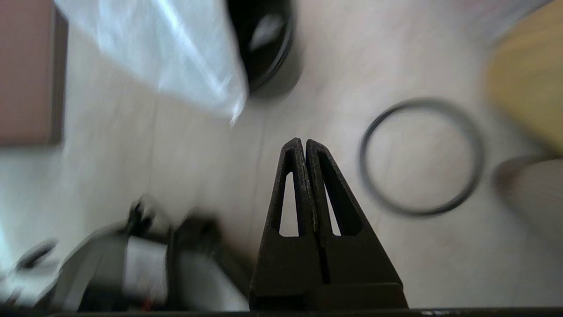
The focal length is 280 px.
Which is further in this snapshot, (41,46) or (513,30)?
(41,46)

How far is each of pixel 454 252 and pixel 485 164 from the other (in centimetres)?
20.5

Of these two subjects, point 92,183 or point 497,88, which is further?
point 92,183

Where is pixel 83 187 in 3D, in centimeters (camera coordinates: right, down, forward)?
(-58.7, 7.9, 83.1)

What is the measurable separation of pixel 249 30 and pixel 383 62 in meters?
0.309

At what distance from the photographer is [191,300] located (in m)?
0.491

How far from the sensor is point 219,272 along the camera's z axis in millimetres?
487

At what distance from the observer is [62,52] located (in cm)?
78.5

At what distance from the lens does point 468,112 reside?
0.581 meters

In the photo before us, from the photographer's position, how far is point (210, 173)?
73.1 cm

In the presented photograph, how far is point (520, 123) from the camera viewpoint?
50.9cm

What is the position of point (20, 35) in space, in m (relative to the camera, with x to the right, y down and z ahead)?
(-0.646, -0.312, 0.691)

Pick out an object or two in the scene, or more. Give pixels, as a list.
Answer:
- bin (268, 48)

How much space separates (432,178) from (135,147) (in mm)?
759

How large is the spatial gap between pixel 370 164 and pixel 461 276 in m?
0.323

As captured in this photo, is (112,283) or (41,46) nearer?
(112,283)

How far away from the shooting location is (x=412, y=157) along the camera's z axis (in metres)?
0.616

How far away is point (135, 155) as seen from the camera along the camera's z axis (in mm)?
779
